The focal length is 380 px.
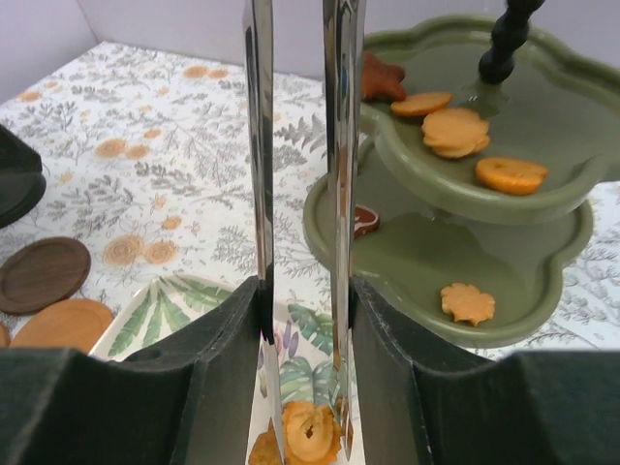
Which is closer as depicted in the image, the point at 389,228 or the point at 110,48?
the point at 389,228

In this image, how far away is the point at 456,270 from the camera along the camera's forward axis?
0.346 metres

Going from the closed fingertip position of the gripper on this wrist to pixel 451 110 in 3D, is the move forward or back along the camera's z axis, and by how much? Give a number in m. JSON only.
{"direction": "forward", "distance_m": 0.099}

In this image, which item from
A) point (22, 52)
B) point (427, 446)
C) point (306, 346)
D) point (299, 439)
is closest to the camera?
point (427, 446)

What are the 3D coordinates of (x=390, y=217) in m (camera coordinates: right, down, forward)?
(0.082, -0.020, 0.390)

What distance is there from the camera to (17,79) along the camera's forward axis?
619mm

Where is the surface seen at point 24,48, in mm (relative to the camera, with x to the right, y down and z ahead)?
(-465, -306, 613)

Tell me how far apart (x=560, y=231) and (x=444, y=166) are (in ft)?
0.681

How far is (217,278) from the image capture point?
0.359 metres

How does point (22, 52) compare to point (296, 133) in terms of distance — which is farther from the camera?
point (22, 52)

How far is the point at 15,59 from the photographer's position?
60.7 centimetres

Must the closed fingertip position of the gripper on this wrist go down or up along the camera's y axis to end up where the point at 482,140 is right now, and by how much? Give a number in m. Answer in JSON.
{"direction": "up", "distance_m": 0.078}

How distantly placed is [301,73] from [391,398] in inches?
22.94

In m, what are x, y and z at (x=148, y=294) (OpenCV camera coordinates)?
(-0.144, 0.051, 0.338)

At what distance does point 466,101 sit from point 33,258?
0.422 meters

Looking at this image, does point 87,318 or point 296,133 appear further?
point 296,133

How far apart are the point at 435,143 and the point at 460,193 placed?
4.2 centimetres

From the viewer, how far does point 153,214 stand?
416 mm

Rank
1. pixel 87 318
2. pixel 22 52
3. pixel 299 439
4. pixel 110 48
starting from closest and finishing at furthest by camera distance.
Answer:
pixel 299 439
pixel 87 318
pixel 22 52
pixel 110 48

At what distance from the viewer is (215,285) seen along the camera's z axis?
33.8 cm

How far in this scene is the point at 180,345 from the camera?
0.081 m

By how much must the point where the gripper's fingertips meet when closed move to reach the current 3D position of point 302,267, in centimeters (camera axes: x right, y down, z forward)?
(-0.6, 1.0, 21.4)

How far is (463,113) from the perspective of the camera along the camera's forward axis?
0.812 feet

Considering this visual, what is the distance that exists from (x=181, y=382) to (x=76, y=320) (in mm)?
339

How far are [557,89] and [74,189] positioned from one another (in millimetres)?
503

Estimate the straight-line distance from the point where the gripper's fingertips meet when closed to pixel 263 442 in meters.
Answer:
0.163

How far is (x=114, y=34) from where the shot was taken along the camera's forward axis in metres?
0.681
